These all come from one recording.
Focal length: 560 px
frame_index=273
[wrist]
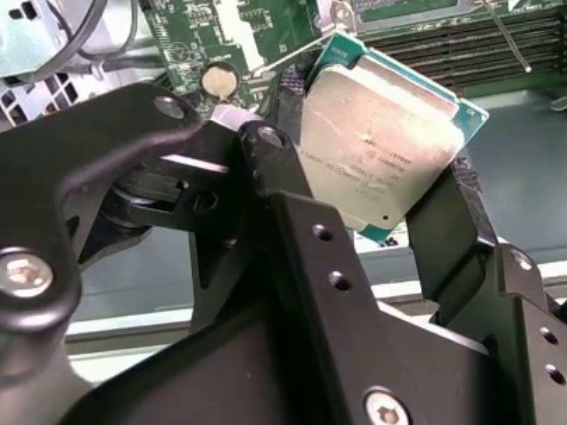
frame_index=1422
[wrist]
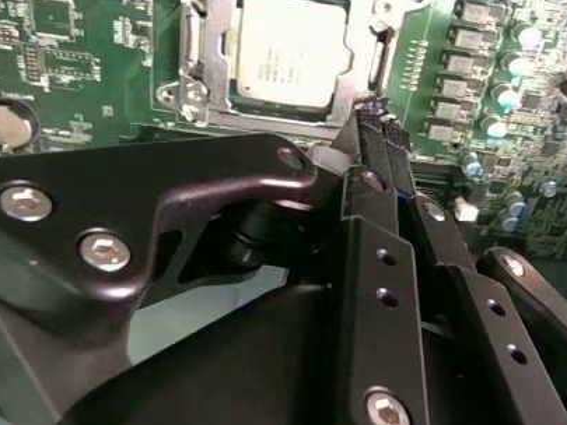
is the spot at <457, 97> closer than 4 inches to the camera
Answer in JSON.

{"answer": false}

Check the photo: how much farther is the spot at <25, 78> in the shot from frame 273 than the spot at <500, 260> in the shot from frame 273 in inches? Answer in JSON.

{"answer_in": 5.5}

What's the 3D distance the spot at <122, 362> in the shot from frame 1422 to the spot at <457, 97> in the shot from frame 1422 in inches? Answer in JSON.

{"answer_in": 7.3}

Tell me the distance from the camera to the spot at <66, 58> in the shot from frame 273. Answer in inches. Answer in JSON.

{"answer_in": 9.9}

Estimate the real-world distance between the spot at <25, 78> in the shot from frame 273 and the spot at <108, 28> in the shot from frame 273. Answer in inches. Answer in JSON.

{"answer_in": 3.4}

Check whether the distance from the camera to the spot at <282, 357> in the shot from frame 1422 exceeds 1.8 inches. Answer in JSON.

{"answer": true}

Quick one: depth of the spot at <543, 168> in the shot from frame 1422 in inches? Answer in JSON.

{"answer_in": 9.6}

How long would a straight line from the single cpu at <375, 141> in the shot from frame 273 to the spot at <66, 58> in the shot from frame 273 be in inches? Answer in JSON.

{"answer_in": 6.6}

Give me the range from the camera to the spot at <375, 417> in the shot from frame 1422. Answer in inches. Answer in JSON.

{"answer_in": 2.6}

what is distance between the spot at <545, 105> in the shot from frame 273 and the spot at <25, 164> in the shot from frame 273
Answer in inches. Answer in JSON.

{"answer_in": 11.5}

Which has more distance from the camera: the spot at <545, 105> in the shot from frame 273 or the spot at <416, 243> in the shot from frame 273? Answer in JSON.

{"answer": "spot at <545, 105> in the shot from frame 273"}

